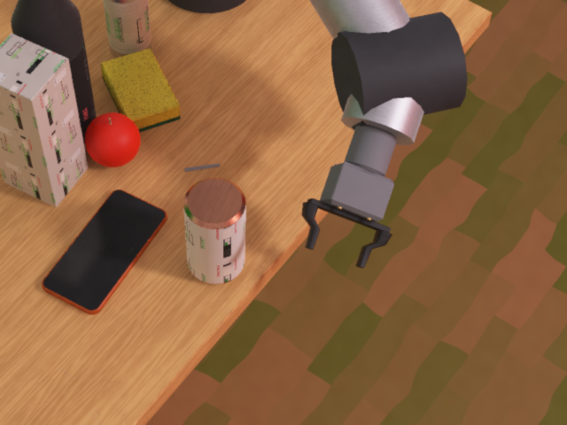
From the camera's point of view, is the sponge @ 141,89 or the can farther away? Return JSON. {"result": "sponge"}
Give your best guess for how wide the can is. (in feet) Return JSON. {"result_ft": 0.2}
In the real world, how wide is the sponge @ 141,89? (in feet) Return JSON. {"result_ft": 0.2}
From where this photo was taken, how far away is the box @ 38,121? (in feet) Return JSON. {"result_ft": 3.9}
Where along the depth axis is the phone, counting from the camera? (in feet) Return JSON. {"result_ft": 4.2}
